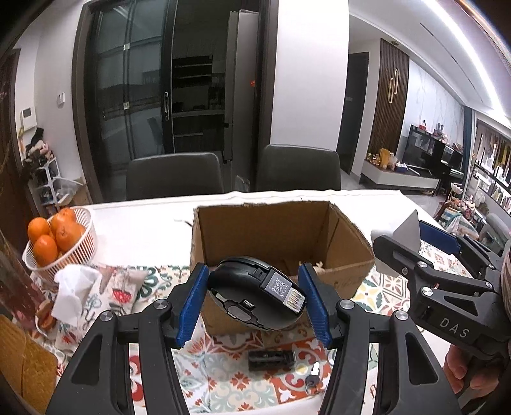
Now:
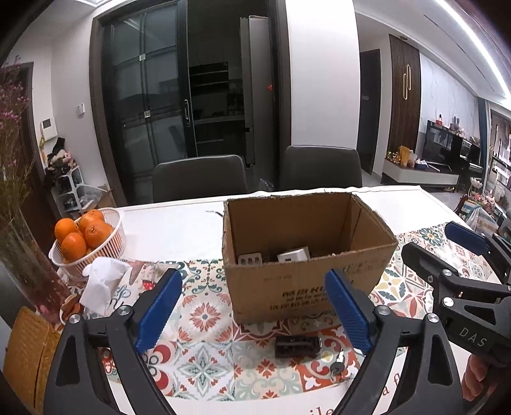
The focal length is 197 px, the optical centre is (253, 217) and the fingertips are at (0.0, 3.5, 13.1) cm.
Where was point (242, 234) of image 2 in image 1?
[212, 243]
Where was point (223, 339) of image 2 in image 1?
[195, 351]
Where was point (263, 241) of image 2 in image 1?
[235, 250]
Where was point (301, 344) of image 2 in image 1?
[274, 359]
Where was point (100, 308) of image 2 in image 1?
[72, 319]
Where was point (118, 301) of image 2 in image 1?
[89, 311]
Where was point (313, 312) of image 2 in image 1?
[286, 323]
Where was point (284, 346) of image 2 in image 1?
[257, 362]
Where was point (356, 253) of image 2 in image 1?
[333, 271]
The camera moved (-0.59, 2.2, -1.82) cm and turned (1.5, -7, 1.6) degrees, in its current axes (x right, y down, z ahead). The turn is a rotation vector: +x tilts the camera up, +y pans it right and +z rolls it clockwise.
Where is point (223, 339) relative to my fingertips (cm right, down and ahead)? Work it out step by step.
In image 1: (195, 351)
Lens distortion: too large to triangulate
Depth by eye ≈ 26.1 cm
Right of the camera ≈ -4.6 cm
Down from the camera ≈ 19.1 cm
From the fingertips = (right, down, depth) - fingertips = (-4.6, 19.1, 26.1) - (0.0, 3.5, 13.1) = (-4.6, 15.6, 13.0) cm
Would closing now pinch that exact spot? no
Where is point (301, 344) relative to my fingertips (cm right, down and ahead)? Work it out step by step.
In image 1: (274, 359)
Lens distortion: too large to triangulate
Depth by eye ≈ 21.2 cm
Right of the camera ≈ 6.3 cm
Down from the camera ≈ 16.6 cm
From the fingertips = (right, down, depth) - fingertips = (6.3, 16.6, 21.2) - (0.0, 3.5, 13.1) = (6.3, 13.1, 8.1) cm
Would closing now pinch that exact spot? no
